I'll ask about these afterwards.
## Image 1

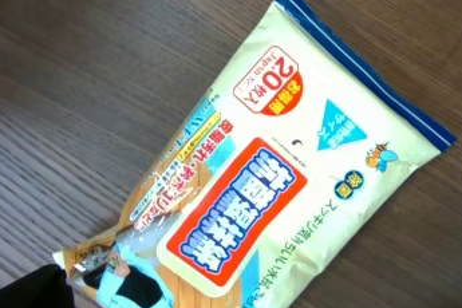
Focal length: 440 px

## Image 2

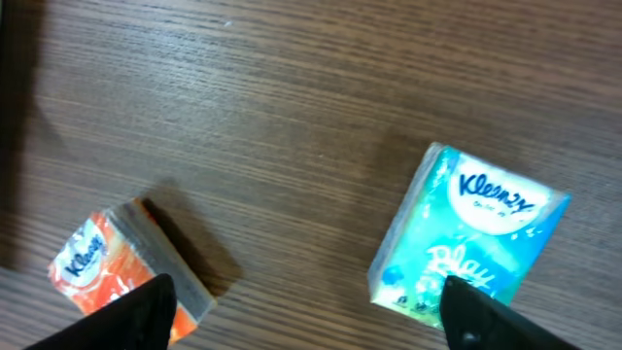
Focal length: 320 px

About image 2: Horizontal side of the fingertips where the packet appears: left
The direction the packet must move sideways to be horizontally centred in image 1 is left.
